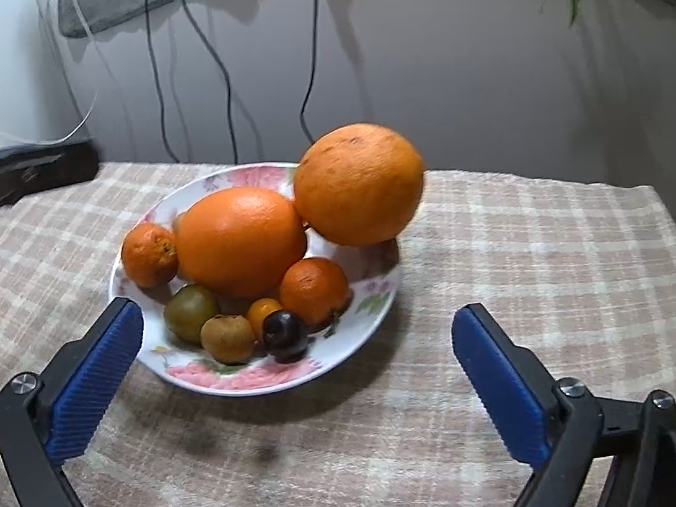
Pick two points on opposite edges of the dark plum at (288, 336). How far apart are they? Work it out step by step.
Physical span ≈ 2.3 cm
Endpoints: (262, 336), (310, 336)
Apparent span = 310 - 262 = 48 px
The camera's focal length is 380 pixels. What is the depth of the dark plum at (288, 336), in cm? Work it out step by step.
Distance from the camera = focal length × physical span / apparent span = 380 × 2.3 / 48 = 18.2 cm
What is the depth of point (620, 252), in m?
0.212
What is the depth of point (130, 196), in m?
0.338
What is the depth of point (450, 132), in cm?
46.6
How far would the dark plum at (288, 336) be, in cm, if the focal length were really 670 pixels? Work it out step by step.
Distance from the camera = focal length × physical span / apparent span = 670 × 2.3 / 48 = 32.1 cm
